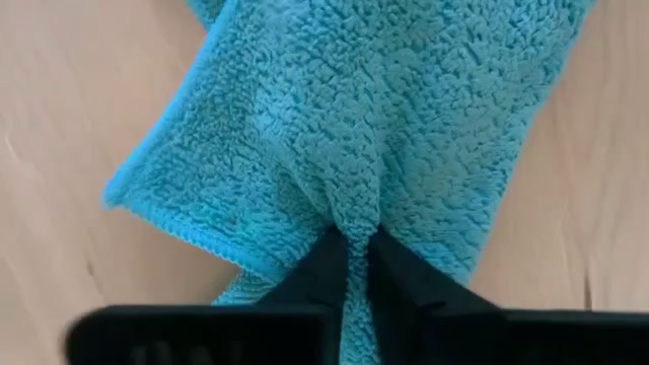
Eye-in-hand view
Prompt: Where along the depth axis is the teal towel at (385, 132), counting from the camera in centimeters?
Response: 9.5cm.

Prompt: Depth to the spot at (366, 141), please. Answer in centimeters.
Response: 9.2cm.

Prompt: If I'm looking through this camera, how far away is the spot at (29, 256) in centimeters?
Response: 10.0cm.

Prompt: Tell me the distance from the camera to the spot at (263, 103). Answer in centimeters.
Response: 9.2cm.

